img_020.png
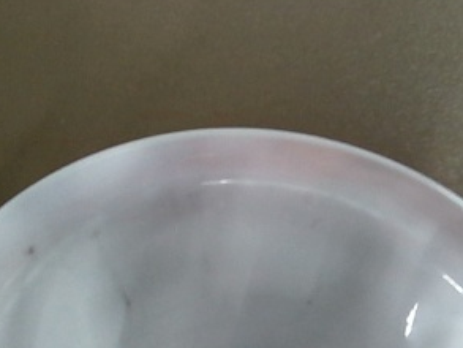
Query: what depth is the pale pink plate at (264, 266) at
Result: The distance from the camera to the pale pink plate at (264, 266) is 15.4 cm.
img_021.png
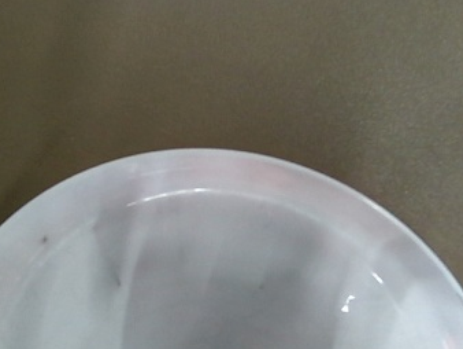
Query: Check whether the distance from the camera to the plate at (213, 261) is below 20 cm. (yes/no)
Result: Yes
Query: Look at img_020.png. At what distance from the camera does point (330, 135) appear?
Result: The distance between the lens and point (330, 135) is 15.5 cm.
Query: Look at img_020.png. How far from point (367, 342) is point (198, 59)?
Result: Measured in 3D, the distance from point (198, 59) to point (367, 342) is 8.4 cm.
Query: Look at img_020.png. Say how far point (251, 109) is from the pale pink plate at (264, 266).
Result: A straight line from point (251, 109) to the pale pink plate at (264, 266) would be 4.0 cm long.
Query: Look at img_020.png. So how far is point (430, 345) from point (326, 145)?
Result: Point (430, 345) and point (326, 145) sit about 5.8 cm from each other.
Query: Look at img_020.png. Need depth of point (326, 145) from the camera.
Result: Point (326, 145) sits 13.9 cm from the camera.
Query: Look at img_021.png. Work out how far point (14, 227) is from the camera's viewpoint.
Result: Relative to the camera, point (14, 227) sits at a depth of 16.7 cm.
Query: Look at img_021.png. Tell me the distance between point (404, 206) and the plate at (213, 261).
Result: Straight-line distance, point (404, 206) to the plate at (213, 261): 6.4 cm.
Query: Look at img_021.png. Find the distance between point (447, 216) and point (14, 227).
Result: Measured point to point, point (447, 216) and point (14, 227) are 13.7 cm apart.
